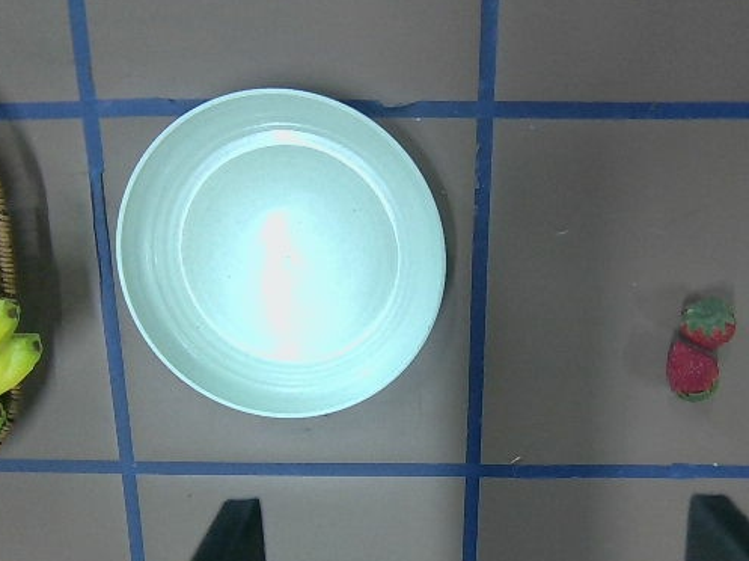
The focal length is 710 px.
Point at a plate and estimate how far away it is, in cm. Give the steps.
Position in the image: (282, 240)
Edges: (116, 253), (445, 253)
Apparent span = 445 − 116 = 329 px
Physical span ≈ 19.7 cm
Depth = focal length × physical span ÷ apparent span = 710 × 19.7 ÷ 329 = 42.5 cm
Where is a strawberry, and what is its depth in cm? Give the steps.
Position in the image: (707, 326)
Edges: (681, 323), (734, 323)
Apparent span = 734 − 681 = 53 px
Physical span ≈ 3.1 cm
Depth = focal length × physical span ÷ apparent span = 710 × 3.1 ÷ 53 = 41.5 cm
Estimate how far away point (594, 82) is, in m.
0.42
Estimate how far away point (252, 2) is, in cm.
40.6
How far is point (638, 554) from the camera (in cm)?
50.6
